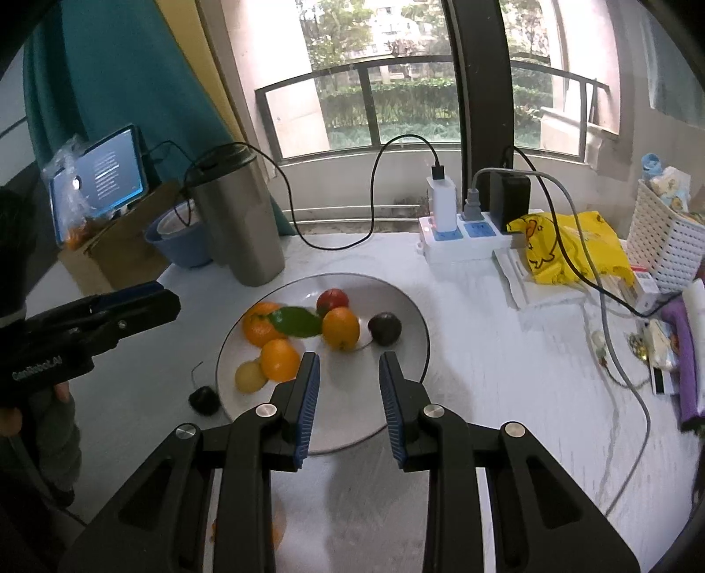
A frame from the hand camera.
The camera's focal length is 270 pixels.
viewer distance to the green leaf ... 0.227 metres
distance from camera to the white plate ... 0.232 metres
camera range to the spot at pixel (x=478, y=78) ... 0.236 metres
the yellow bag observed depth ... 0.181 metres
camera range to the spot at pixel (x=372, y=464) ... 0.155 metres
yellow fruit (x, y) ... (x=250, y=376)
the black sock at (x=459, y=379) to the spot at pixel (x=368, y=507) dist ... not in the image
